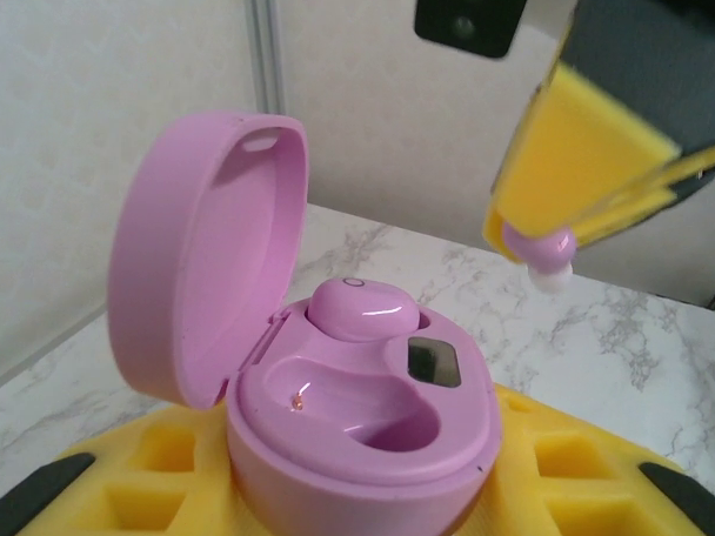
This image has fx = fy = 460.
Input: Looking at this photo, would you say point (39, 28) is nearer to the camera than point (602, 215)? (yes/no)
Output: no
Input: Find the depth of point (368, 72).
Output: 69.4 cm
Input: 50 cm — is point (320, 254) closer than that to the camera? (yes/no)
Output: no
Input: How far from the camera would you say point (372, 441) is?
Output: 6.3 cm
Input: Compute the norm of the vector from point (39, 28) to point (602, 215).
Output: 53.6 cm
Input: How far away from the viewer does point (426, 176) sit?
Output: 74.4 cm
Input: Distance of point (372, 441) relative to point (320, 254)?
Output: 61.8 cm
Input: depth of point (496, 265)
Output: 65.8 cm
